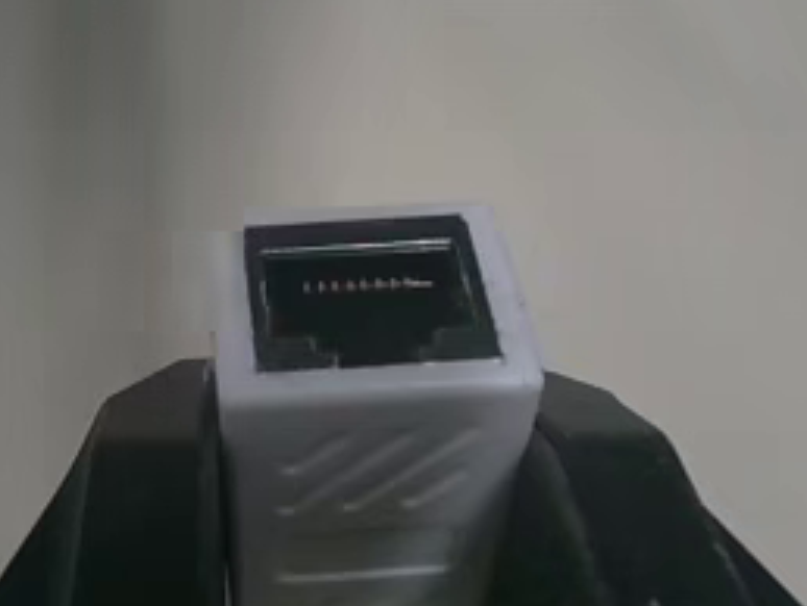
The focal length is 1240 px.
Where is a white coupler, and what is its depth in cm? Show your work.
Pixel: (380, 420)
Edge pixels: (224, 452), (530, 436)
Size in pixels = √((530 - 224)² + (452 - 436)²) = 306 px
True size ≈ 2.0 cm
Depth = focal length · true size / size in pixels = 1240 · 2.0 / 306 = 8.1 cm
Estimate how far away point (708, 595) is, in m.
0.07
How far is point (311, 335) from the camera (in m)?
0.08
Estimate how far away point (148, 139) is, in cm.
12.6
